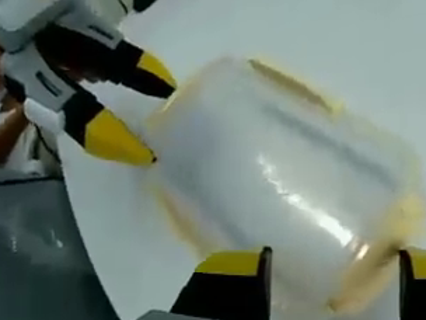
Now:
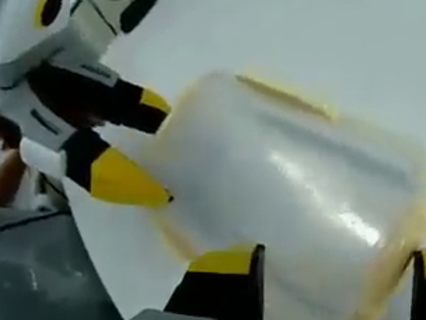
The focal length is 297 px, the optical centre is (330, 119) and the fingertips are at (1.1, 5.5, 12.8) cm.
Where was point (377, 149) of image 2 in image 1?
[372, 146]
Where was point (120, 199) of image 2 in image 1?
[110, 155]
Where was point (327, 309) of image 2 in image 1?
[304, 288]
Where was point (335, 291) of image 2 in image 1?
[315, 273]
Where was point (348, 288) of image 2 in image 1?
[328, 272]
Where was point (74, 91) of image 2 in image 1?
[77, 51]
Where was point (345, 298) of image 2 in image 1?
[324, 280]
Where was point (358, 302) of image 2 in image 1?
[342, 287]
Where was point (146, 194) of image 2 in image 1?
[134, 153]
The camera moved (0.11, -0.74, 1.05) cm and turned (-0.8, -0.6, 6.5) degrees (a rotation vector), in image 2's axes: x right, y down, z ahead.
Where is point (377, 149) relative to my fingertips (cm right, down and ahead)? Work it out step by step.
In image 1: (372, 146)
Lens distortion: too large to triangulate
Depth ≈ 20.1 cm
Right of the camera = (x − centre x) × depth ÷ focal length = (377 − 330) × 20.1 ÷ 297 = 3.2 cm
Down from the camera = (y − centre y) × depth ÷ focal length = (149 − 119) × 20.1 ÷ 297 = 2.0 cm
Offset = (right, down, depth) − fingertips = (3.2, 2.0, 20.1) − (1.1, 5.5, 12.8) = (2.1, -3.5, 7.3) cm
Would the fingertips close on that exact spot? no
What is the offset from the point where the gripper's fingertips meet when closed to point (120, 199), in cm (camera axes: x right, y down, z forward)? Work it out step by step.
In image 1: (110, 155)
Lens distortion: too large to triangulate
Depth ≈ 12.6 cm
Right of the camera ≈ -11.2 cm
Down from the camera ≈ 4.3 cm
Offset = (right, down, depth) − fingertips = (-11.2, 4.3, 12.6) − (1.1, 5.5, 12.8) = (-12.3, -1.2, -0.2) cm
Would the fingertips close on that exact spot? no
